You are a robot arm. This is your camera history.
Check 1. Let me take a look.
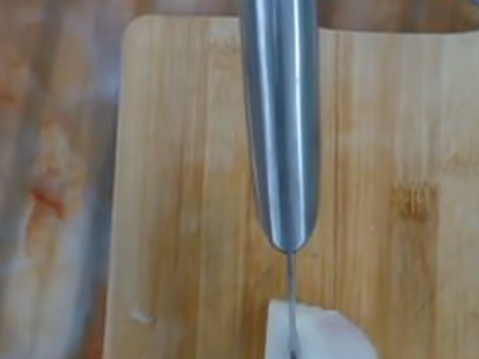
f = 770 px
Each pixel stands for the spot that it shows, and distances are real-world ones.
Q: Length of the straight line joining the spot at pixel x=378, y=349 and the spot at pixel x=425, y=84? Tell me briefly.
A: About 4.5in.
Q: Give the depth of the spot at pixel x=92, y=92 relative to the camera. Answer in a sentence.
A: It's 13.9in away.
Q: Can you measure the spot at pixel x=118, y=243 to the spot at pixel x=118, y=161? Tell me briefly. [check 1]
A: Estimated: 1.4in.
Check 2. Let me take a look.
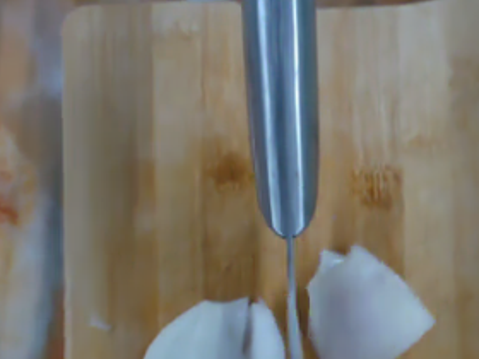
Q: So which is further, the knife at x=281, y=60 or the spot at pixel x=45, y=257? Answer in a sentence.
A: The spot at pixel x=45, y=257 is further away.
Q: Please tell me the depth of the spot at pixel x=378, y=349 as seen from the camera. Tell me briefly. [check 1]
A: Roughly 12.4in.
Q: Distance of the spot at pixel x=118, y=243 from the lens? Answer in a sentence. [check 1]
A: The camera is 13.0in from the spot at pixel x=118, y=243.
